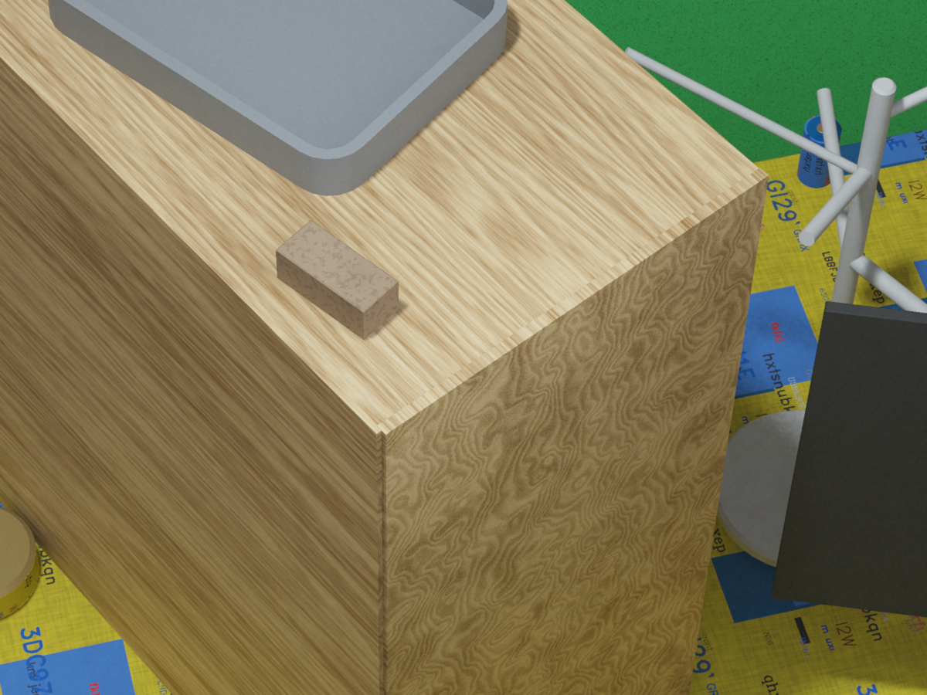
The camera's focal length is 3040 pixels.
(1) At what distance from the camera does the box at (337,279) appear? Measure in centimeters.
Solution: 161
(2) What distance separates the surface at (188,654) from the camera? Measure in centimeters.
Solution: 208
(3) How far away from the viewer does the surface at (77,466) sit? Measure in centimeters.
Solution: 205
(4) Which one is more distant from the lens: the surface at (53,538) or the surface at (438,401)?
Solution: surface at (53,538)
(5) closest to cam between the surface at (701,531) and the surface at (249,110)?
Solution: surface at (249,110)
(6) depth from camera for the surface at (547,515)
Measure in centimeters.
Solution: 179
